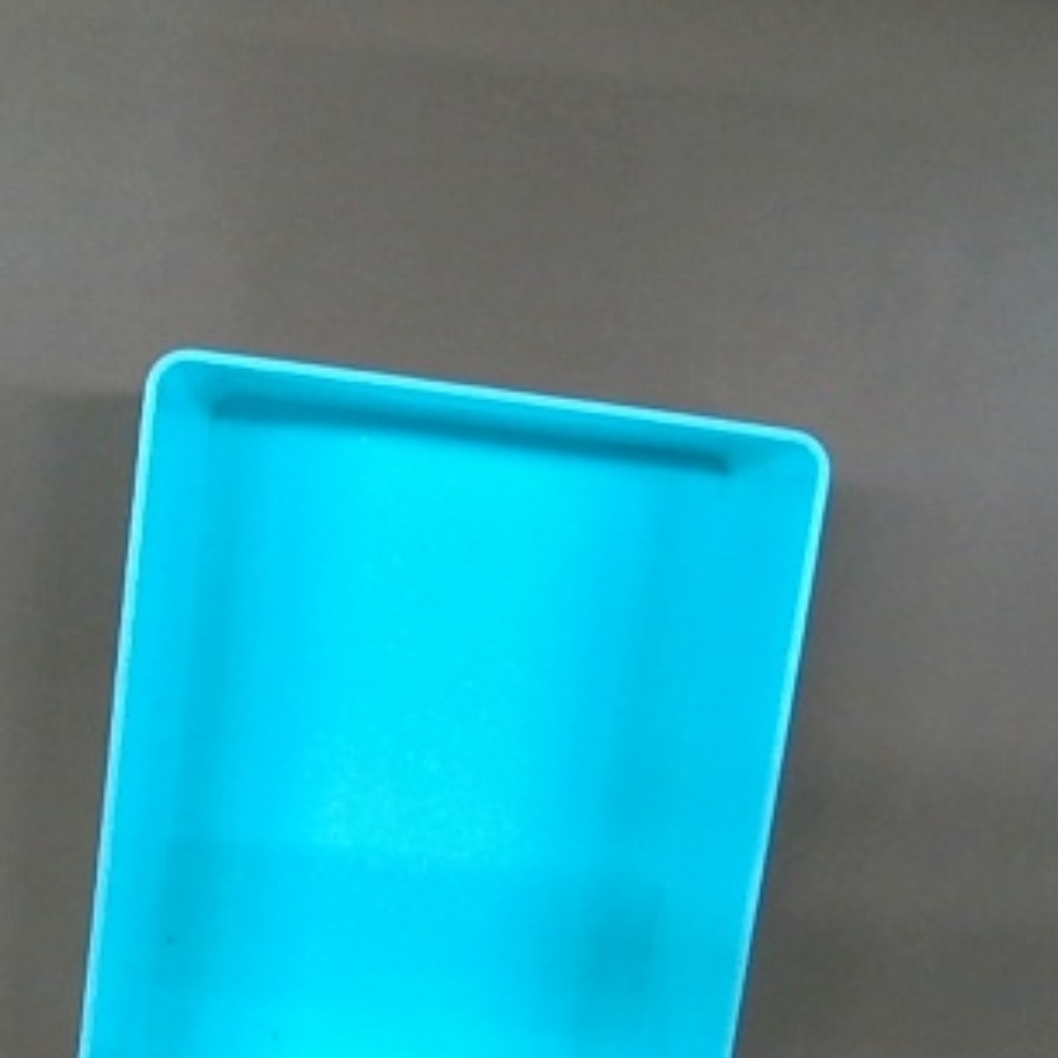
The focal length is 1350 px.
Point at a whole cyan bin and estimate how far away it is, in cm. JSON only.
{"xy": [466, 640], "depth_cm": 57.2}
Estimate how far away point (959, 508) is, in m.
0.569
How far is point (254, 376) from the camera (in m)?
0.484
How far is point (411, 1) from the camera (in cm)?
54.1
